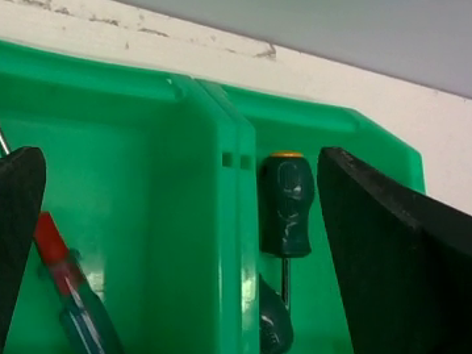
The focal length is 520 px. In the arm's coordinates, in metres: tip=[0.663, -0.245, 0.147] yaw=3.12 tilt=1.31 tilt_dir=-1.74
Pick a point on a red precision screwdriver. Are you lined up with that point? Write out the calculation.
Red precision screwdriver: at (86, 321)
Spot straight below the gripper: (68, 221)
Gap right in the image ≈ 0.009 m
Gap up in the image ≈ -0.046 m
Image right, in the arm's axes = (cos(yaw), sin(yaw)) = (cos(3.12), sin(3.12)) = (-1.000, 0.022)
Image up, in the arm's axes = (-sin(yaw), cos(yaw)) = (-0.022, -1.000)
Move = gap right × image right + gap up × image up = 0.009 × (-1.000, 0.022) + (-0.046) × (-0.022, -1.000) = (-0.008, 0.046) m
New position = tip + move = (0.663, -0.245) + (-0.008, 0.046) = (0.655, -0.199) m
Distance to move = √((-0.008)² + 0.046²) = 0.047 m
Lined up (within 0.02 m)? 0.047 ≥ 0.02, so no
